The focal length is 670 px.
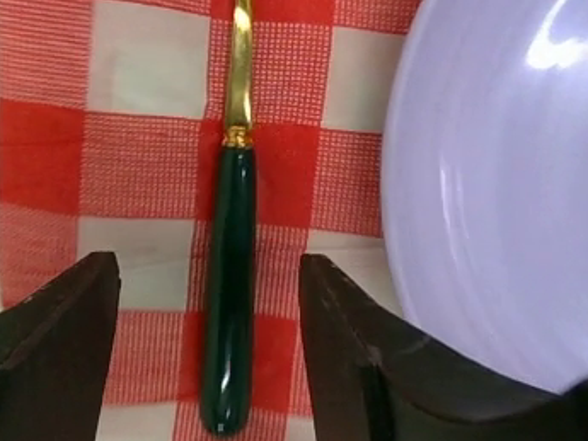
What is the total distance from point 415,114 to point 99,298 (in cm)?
8.5

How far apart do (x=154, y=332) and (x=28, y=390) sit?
0.097 meters

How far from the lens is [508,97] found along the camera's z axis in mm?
175

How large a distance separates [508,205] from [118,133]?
0.340 feet

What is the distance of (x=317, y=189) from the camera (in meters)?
0.180

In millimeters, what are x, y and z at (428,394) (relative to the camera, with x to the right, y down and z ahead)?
(15, 19, 75)

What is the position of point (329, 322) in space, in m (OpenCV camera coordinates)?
(0.006, 0.017, 0.112)

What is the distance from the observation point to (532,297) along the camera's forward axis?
7.24 inches

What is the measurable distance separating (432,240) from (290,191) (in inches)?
1.53

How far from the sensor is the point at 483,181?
178mm

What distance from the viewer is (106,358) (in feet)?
0.458

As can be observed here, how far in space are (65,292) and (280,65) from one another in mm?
86

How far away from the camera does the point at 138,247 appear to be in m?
0.176

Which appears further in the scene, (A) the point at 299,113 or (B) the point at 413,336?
(A) the point at 299,113

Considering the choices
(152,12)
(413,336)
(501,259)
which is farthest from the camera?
(501,259)

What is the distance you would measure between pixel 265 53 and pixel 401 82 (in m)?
0.037

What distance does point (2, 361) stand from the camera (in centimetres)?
8.3

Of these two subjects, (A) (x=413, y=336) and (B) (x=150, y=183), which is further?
(B) (x=150, y=183)

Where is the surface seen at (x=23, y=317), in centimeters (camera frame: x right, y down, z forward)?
(-4.2, 1.5, 10.1)

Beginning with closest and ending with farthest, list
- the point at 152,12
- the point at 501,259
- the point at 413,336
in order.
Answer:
the point at 413,336 → the point at 152,12 → the point at 501,259

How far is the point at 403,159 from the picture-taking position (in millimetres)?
162

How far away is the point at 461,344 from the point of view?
6.85 inches

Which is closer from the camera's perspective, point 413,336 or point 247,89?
point 413,336
